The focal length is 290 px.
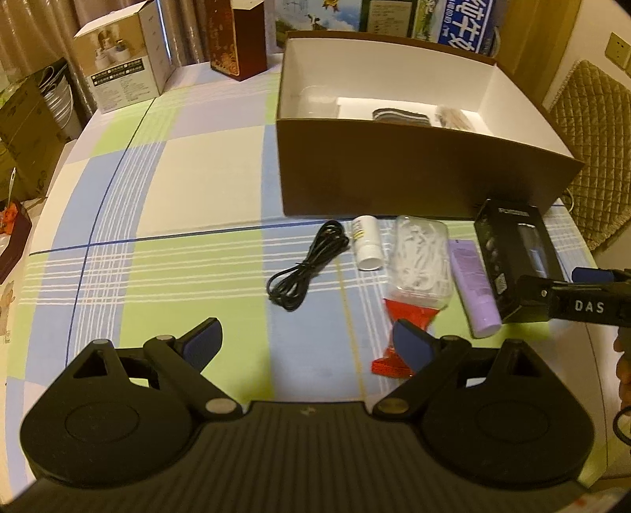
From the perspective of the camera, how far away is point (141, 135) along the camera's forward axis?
0.386m

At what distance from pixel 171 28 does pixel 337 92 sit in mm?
1114

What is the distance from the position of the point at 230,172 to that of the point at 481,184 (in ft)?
0.931

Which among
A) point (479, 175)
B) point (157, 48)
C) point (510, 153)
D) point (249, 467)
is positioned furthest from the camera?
point (157, 48)

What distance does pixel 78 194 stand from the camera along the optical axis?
0.326 m

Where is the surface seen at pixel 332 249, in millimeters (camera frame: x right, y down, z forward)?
(23, -1, 272)

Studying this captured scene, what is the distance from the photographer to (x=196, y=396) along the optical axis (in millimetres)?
63

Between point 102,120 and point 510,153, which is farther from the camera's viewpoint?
point 102,120

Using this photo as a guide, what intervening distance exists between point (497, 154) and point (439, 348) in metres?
0.216

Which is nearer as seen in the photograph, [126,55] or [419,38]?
[126,55]

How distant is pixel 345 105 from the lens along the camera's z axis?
41.2 cm

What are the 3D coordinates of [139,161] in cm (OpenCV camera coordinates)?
(-24.0, -12.8, 35.5)

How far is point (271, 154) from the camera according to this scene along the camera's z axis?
0.356m

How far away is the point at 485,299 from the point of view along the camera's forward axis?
0.753 ft

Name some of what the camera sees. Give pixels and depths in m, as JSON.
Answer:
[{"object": "blue-green checked cloth", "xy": [166, 190], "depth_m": 0.326}]

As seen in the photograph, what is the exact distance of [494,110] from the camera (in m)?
0.378

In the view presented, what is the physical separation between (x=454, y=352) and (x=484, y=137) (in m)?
0.204

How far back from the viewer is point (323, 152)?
228mm
